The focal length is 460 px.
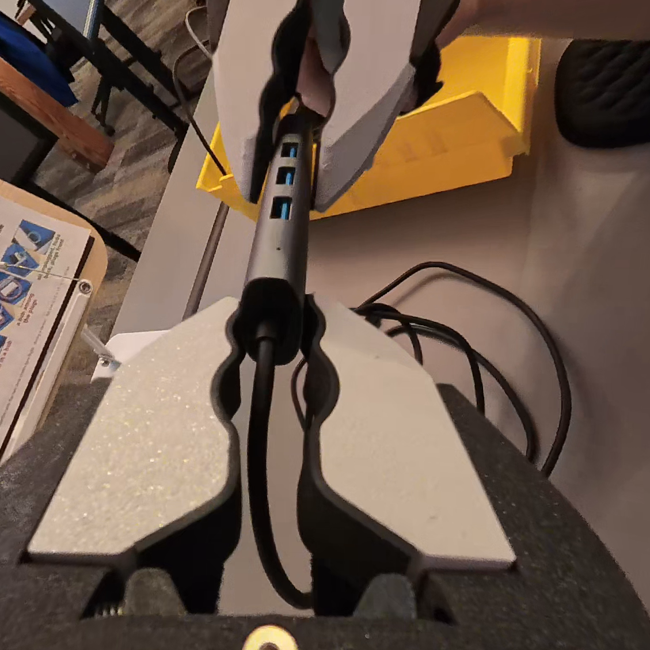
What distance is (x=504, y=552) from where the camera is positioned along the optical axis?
0.219 feet

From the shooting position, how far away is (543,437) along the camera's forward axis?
0.305 metres

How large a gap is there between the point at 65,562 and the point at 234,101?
153 mm

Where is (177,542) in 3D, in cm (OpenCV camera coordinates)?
(-2.1, 3.1, 6.4)

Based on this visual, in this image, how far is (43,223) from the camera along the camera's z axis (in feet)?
1.420

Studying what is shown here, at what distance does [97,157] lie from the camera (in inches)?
113.69

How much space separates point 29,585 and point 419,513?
2.13 inches

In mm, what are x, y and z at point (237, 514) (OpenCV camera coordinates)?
(-15, 32, 75)

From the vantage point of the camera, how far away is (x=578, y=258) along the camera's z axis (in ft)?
1.124

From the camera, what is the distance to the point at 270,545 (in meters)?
0.108

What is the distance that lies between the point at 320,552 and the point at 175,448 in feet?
0.096

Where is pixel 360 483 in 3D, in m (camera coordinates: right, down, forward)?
(0.005, 0.025, 0.074)

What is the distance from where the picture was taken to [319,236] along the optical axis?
1.608 ft

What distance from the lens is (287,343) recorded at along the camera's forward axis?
0.115 meters

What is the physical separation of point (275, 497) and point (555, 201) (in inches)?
12.53

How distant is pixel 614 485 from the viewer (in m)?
0.277

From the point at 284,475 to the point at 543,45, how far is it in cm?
44.6
